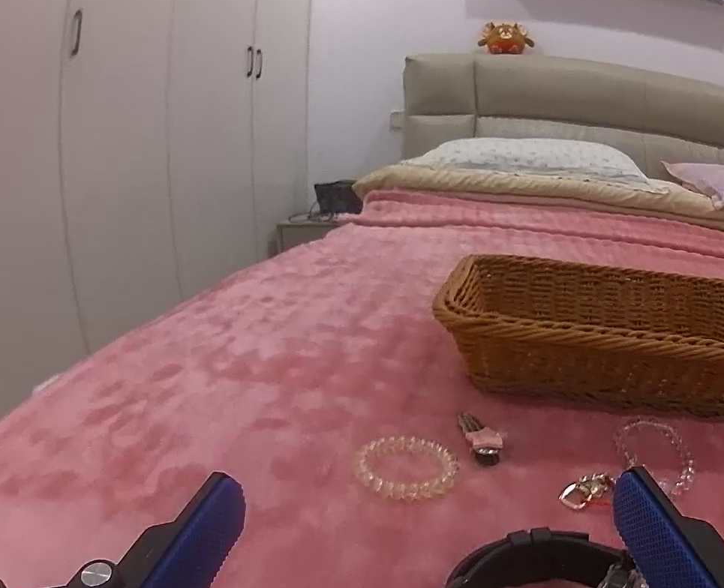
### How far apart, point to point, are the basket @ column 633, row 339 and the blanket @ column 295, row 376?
Estimated: 22.7 cm.

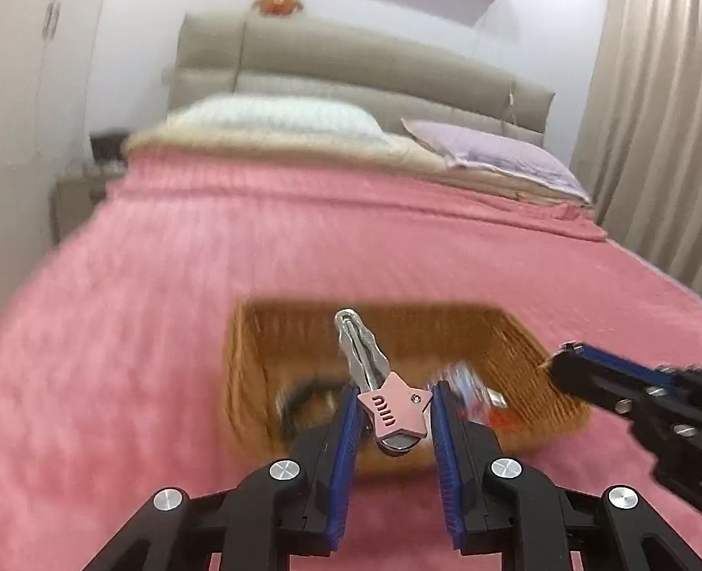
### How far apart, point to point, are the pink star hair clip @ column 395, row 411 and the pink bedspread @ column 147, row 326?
Estimated: 35.3 cm.

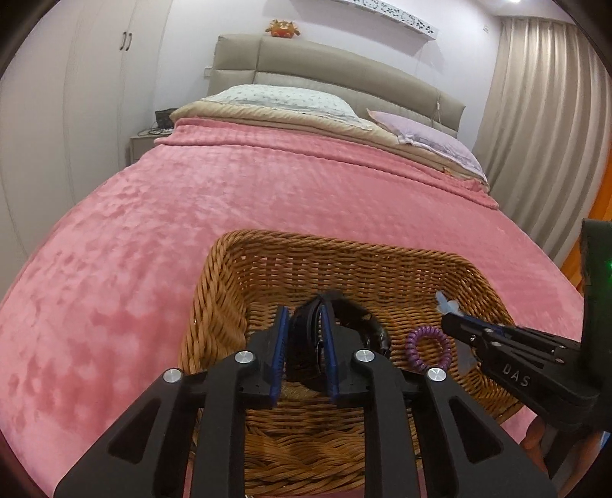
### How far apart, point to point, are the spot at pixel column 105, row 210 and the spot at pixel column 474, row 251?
Estimated: 71.8 cm.

